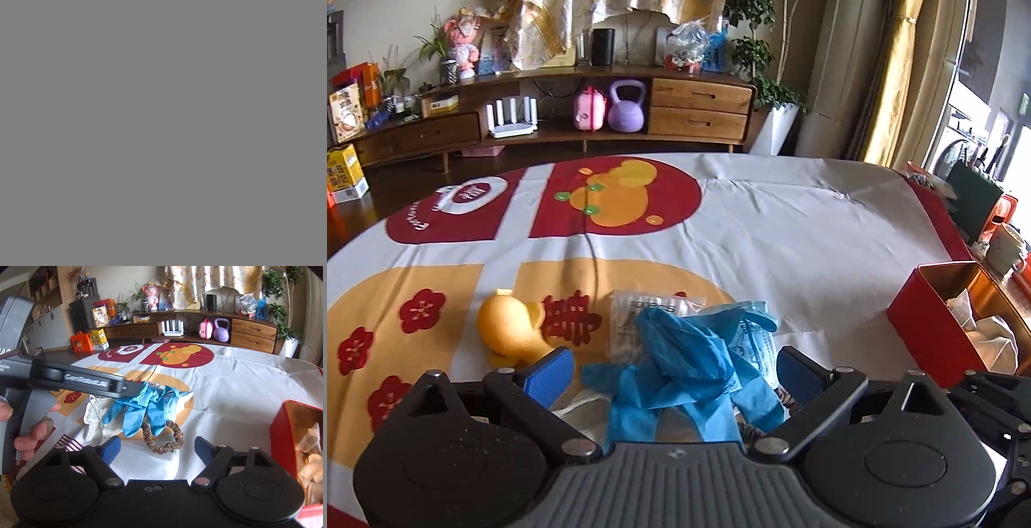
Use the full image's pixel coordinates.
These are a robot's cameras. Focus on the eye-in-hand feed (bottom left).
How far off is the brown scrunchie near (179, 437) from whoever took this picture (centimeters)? 21.9 centimeters.
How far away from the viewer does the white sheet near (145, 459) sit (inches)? 8.1 inches.
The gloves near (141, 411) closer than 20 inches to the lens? Yes.
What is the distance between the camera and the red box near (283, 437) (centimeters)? 16.0 centimeters.
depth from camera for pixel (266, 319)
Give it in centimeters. 119.9 centimeters.
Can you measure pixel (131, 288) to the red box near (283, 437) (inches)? 92.2 inches.
